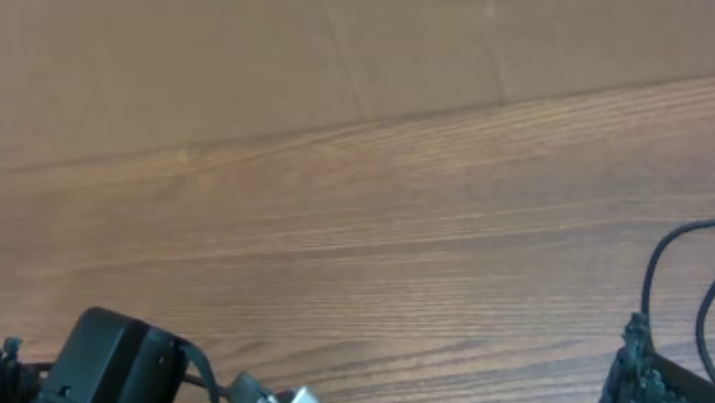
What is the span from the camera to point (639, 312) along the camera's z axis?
1.513 ft

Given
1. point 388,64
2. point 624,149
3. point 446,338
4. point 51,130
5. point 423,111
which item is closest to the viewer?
point 446,338

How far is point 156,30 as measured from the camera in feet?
1.994

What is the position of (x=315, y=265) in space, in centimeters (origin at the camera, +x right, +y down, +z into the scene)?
(-4.1, 5.9, 57.7)

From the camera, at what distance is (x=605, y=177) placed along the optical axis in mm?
541

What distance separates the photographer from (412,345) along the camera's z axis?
50.0 centimetres

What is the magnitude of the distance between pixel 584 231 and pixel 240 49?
0.371 meters

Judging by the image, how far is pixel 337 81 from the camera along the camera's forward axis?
63.6 cm

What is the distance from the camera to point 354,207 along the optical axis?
606mm

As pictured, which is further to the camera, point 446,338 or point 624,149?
point 624,149

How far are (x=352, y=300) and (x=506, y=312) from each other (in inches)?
5.12

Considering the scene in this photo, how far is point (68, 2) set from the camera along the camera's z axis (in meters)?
0.592

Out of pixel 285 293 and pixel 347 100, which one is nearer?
pixel 285 293

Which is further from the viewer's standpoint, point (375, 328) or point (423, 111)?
point (423, 111)

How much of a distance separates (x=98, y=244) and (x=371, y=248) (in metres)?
0.334

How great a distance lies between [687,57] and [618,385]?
555mm

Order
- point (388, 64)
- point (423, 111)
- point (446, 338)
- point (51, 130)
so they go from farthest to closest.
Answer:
point (51, 130) → point (423, 111) → point (388, 64) → point (446, 338)

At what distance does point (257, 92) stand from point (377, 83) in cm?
13.5

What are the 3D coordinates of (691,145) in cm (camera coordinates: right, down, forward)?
(28.3, -4.9, 53.4)

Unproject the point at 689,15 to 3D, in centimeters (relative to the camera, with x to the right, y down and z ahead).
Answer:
(28.5, -16.0, 53.0)

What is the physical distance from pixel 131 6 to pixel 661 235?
52.5cm

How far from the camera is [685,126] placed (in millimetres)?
548

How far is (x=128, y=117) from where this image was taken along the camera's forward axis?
28.25 inches
